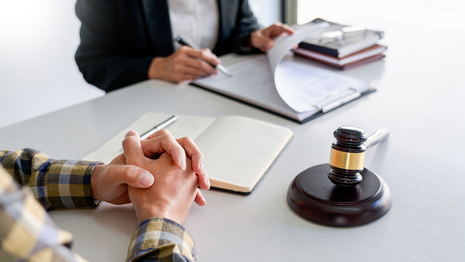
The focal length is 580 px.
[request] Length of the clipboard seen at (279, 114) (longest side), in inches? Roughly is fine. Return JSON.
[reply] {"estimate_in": 11}
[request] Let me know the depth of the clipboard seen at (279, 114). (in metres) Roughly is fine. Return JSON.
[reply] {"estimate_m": 0.84}
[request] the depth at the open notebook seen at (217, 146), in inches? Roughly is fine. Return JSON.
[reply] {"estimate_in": 29}
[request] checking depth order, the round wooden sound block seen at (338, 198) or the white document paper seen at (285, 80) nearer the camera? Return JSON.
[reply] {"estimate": "round wooden sound block"}
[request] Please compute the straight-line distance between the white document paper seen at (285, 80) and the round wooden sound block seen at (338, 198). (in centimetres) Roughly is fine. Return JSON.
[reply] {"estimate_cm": 34}
